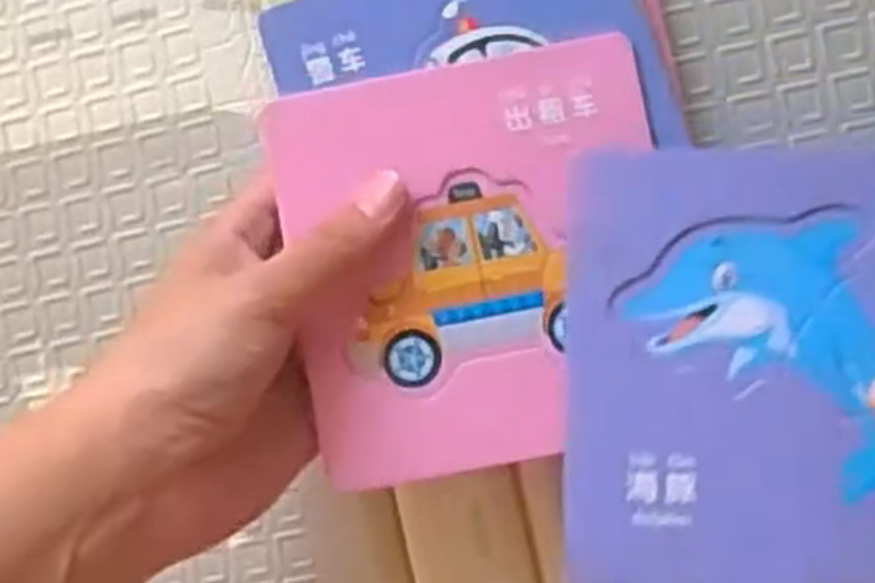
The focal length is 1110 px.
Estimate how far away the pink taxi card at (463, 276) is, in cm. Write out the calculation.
Edge pixels: (442, 67), (519, 462)
Real size ≈ 12.6 cm
Size in pixels = √((519 - 442)² + (462 - 67)²) = 402 px
Depth = focal length × real size / size in pixels = 1110 × 12.6 / 402 = 34.8 cm
